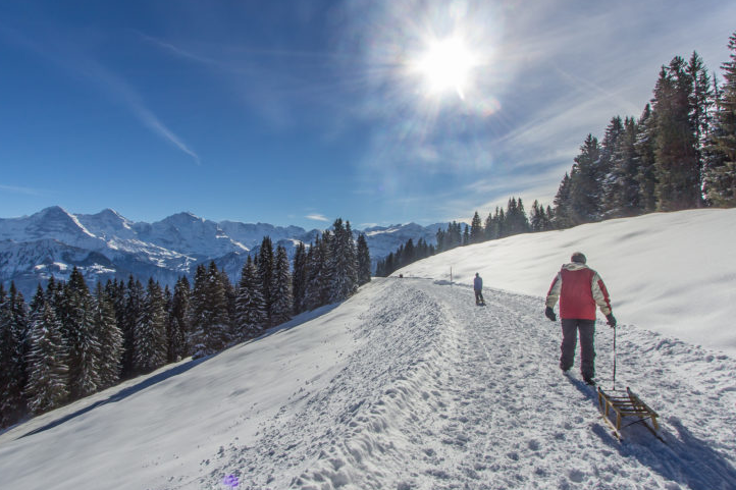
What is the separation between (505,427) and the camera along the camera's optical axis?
228 inches

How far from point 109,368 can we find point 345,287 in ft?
104

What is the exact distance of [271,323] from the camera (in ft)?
160

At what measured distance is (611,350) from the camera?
9.89 metres

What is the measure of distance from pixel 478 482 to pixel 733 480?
2.92 meters

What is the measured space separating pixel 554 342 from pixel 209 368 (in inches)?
916

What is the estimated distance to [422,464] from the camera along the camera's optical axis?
198 inches

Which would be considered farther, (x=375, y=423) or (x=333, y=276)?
(x=333, y=276)

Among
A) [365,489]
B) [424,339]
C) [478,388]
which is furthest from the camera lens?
[424,339]

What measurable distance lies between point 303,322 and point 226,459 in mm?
30727

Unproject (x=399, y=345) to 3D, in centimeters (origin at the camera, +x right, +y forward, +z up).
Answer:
(109, 1286, -383)

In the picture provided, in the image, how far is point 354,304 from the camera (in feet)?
133

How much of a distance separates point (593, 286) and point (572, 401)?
8.02ft

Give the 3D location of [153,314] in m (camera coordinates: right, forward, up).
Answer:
(-27.99, 42.40, -9.13)

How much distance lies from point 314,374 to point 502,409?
9.03m

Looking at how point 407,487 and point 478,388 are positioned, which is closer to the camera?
point 407,487

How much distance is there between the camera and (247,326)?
43856 mm

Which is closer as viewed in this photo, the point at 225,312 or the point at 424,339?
the point at 424,339

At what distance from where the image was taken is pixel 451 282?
130 ft

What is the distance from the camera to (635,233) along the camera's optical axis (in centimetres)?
2667

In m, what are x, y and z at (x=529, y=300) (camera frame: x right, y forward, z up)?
(9.31, 20.66, -3.31)

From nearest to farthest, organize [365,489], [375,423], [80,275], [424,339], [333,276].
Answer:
[365,489]
[375,423]
[424,339]
[80,275]
[333,276]

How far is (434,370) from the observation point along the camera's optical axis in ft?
28.3
